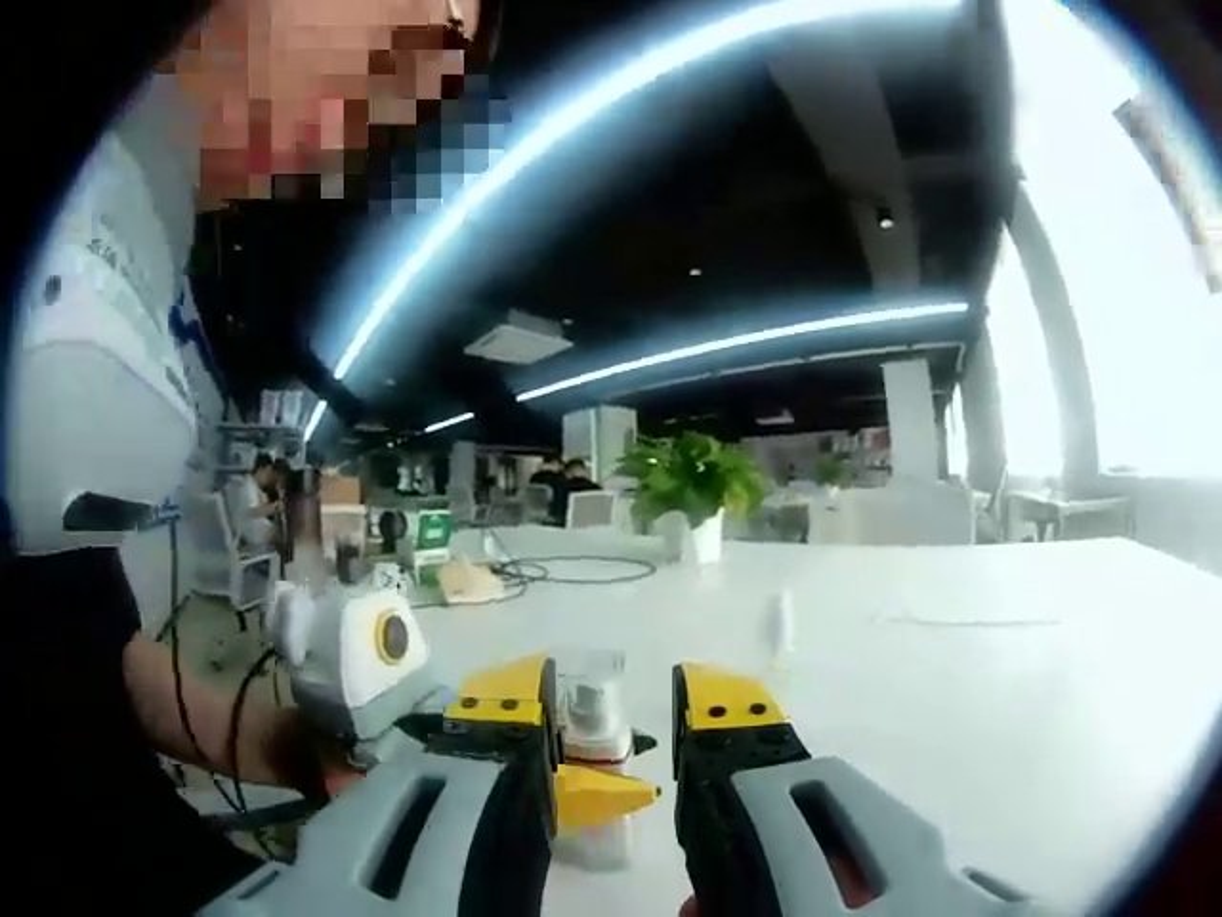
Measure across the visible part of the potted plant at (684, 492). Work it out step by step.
True size ~ 25.4 cm
Edge pixels: (655, 522), (732, 445)
Size in the image = sqrt((732 - 655)**2 + (522 - 445)**2) = 109 px
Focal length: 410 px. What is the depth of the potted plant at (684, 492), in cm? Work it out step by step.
Depth = focal length * true size / size in the image = 410 * 25.4 / 109 = 95.5 cm
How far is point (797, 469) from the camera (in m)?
5.04
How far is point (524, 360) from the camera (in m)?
4.17
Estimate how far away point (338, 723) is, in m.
0.12
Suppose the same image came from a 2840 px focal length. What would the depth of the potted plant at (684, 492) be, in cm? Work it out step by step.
Depth = focal length * true size / size in the image = 2840 * 25.4 / 109 = 661.8 cm
